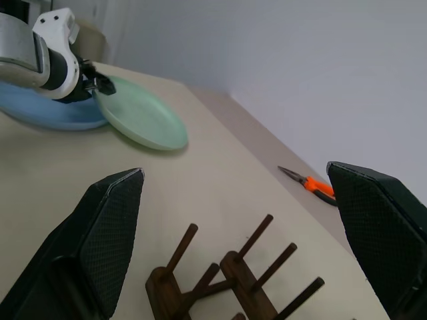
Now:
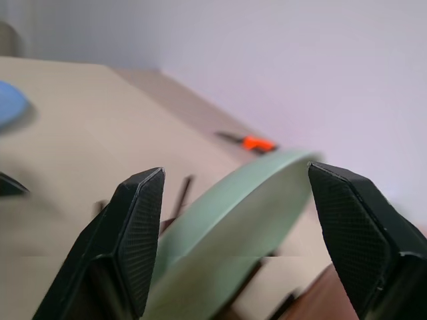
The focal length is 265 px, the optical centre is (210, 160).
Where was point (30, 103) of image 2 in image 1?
[117, 109]
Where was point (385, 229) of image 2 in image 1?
on the gripper
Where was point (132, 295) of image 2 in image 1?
on the gripper
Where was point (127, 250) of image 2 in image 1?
on the gripper
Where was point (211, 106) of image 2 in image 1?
[275, 138]
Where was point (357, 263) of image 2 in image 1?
on the gripper
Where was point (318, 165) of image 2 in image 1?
on the gripper
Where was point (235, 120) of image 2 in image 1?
[297, 157]
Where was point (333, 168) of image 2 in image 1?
on the gripper
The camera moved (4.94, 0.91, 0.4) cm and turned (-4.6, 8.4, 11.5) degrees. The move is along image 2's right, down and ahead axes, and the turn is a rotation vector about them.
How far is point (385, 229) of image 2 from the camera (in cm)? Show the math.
Same point in image 1: it moves with the camera, so can't triangulate
Estimated depth ≈ 6.0 cm
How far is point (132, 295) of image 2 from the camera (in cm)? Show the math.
Same point in image 1: it moves with the camera, so can't triangulate
Estimated depth ≈ 6.5 cm
